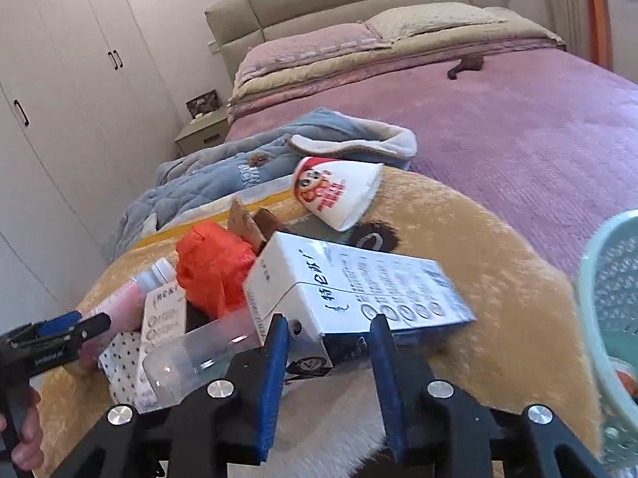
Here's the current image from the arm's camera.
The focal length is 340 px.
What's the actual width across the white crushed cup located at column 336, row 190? 3.0 inches
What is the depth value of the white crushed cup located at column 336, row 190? 12.4 inches
